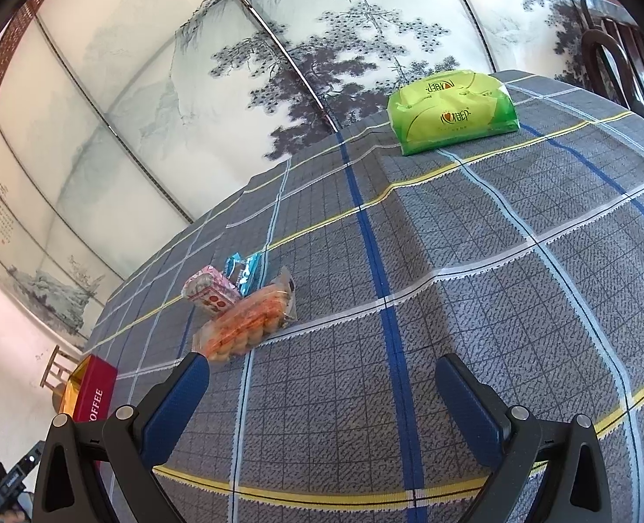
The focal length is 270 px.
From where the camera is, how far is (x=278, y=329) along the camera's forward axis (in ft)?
0.613

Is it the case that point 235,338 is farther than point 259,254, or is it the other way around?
point 259,254

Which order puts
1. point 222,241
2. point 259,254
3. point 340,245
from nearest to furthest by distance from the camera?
point 340,245, point 259,254, point 222,241

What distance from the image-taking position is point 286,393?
147mm

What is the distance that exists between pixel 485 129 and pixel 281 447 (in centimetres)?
31.4

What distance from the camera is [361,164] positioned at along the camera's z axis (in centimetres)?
30.3

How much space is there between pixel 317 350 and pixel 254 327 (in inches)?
1.98

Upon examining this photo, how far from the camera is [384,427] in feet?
0.346

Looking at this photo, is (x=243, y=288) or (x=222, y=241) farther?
(x=222, y=241)

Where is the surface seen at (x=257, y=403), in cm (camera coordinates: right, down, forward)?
(-4.2, 9.1, 15.2)

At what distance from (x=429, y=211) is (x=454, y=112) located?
0.123m

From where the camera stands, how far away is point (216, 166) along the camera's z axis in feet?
2.139

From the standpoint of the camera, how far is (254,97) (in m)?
0.535

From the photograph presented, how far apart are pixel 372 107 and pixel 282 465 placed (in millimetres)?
674

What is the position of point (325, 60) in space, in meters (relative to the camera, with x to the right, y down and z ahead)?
(0.009, -0.455, 0.484)

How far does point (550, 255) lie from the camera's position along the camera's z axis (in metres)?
0.112

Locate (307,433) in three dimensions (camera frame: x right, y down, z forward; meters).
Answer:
(-0.008, 0.091, 0.122)

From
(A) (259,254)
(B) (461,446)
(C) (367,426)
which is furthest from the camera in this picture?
(A) (259,254)

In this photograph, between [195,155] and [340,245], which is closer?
[340,245]

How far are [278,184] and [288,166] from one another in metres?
0.066

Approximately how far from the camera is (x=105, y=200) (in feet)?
2.230

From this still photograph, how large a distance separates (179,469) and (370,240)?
0.773ft

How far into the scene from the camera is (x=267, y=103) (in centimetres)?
54.7
